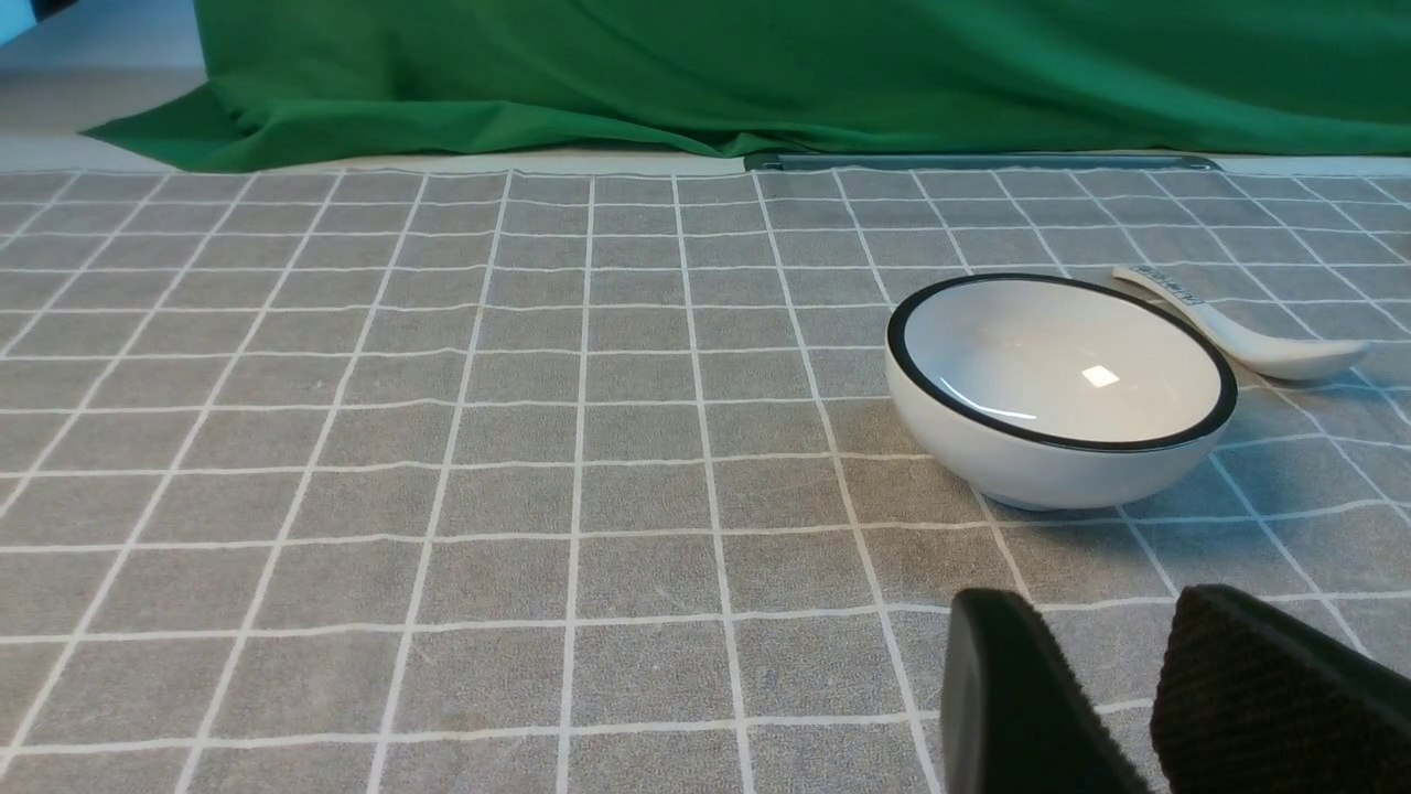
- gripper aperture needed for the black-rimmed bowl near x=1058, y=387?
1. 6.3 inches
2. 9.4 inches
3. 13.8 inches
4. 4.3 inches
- 4. 4.3 inches
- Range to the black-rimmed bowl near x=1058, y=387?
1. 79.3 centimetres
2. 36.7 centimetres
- 2. 36.7 centimetres
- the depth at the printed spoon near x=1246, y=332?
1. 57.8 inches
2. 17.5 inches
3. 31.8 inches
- 2. 17.5 inches
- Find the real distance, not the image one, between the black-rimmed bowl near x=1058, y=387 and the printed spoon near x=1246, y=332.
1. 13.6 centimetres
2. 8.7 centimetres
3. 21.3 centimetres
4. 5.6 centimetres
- 1. 13.6 centimetres
